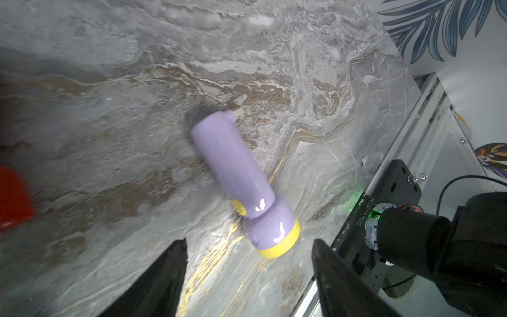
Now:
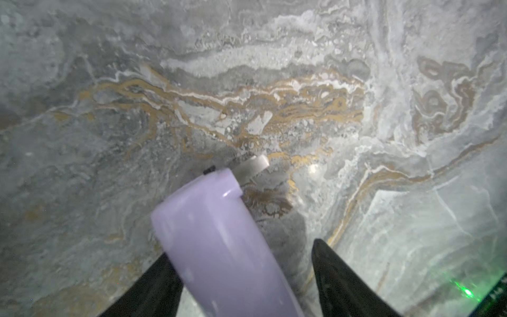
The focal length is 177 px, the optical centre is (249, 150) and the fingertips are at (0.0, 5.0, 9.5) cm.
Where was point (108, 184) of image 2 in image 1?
[155, 122]
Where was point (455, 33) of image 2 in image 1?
[328, 71]
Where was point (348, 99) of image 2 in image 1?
[283, 94]
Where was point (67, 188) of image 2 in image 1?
[130, 121]
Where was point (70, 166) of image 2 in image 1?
[134, 108]
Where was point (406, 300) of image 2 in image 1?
[318, 203]
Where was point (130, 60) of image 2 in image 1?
[174, 58]
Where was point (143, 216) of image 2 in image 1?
[175, 142]
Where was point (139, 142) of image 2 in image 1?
[175, 100]
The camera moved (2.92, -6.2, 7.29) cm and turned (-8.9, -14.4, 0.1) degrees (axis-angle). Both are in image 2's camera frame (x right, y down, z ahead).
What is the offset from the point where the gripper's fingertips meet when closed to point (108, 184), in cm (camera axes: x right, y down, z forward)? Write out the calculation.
Same point in image 1: (155, 122)
Lens distortion: small
With the camera's turn undone = (155, 122) rotated by (8.9, 14.4, -0.1) degrees = (204, 97)
Parallax in x = 204 - 108 = 96 px
Pixels from centre = 204 - 249 = -45 px
Depth = (focal length * move right - pixels from centre * move ahead) / parallax = (177 * 2.92 - (-45) * 7.29) / 96 = (516.84 - (-328.05)) / 96 = 844.89 / 96 = 8.8 cm
Right of the camera = (x - centre x) * depth / focal length = (108 - 249) * 8.8 / 177 = -7.0 cm
Down from the camera = (y - centre y) * depth / focal length = (184 - 150) * 8.8 / 177 = 1.7 cm
From the fingertips = (right, down, depth) - fingertips = (-7.0, 1.7, 8.8) - (0.0, 5.0, 9.5) = (-7.0, -3.3, -0.7) cm
Between the fingers? no
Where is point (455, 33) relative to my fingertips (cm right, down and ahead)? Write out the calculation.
Same point in image 1: (328, 71)
Lens distortion: small, but non-square pixels can throw off triangulation
Estimated depth ≈ 10.4 cm
Right of the camera ≈ 12.1 cm
Down from the camera ≈ -6.4 cm
From the fingertips = (right, down, depth) - fingertips = (12.1, -6.4, 10.4) - (0.0, 5.0, 9.5) = (12.1, -11.4, 0.9) cm
Between the fingers? no
